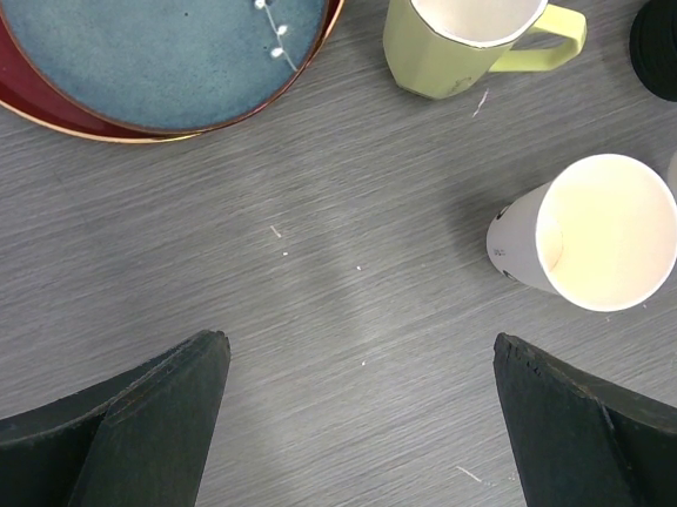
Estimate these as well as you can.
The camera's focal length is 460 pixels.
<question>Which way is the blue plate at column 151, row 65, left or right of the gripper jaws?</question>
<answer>left</answer>
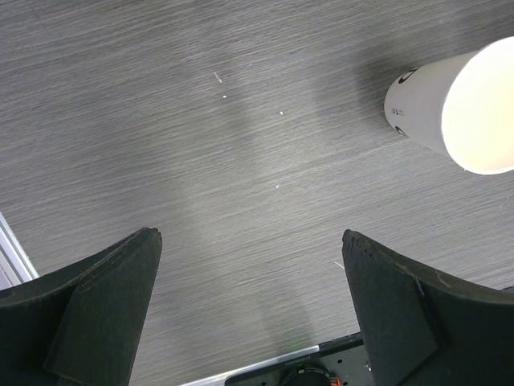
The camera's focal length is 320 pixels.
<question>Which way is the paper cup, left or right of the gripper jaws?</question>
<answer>right</answer>
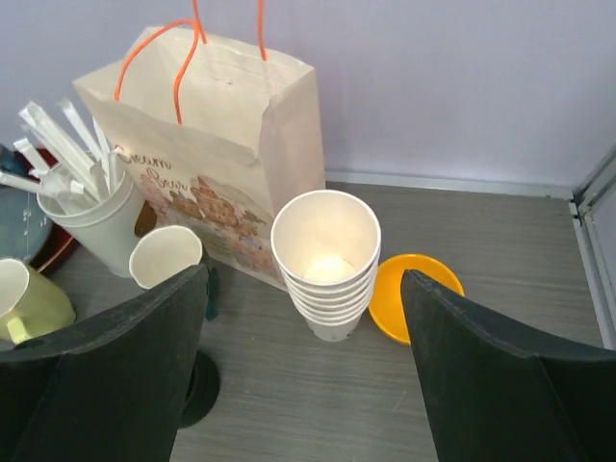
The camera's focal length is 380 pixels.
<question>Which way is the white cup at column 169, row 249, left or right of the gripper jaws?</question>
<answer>left</answer>
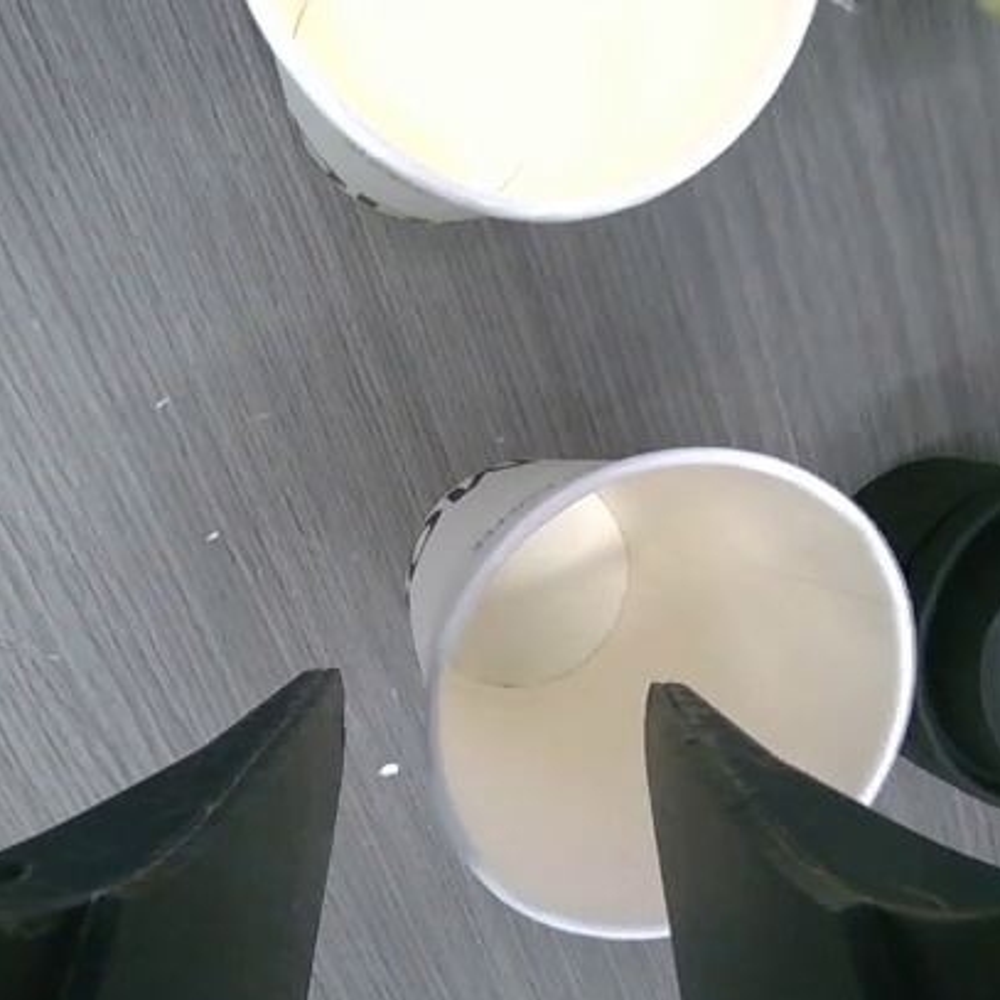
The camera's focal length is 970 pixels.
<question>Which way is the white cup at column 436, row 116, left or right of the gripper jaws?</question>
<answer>left</answer>
